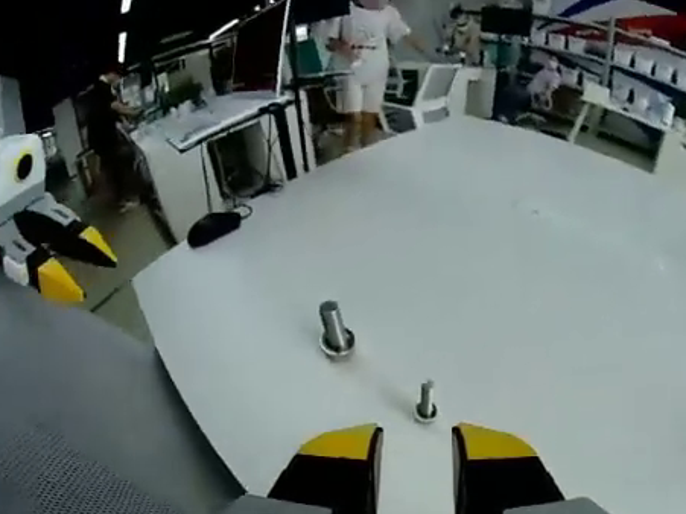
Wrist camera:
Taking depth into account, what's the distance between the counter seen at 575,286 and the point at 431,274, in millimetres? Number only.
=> 203
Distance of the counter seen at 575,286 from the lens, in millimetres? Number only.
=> 347
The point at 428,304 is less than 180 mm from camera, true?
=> Nope.
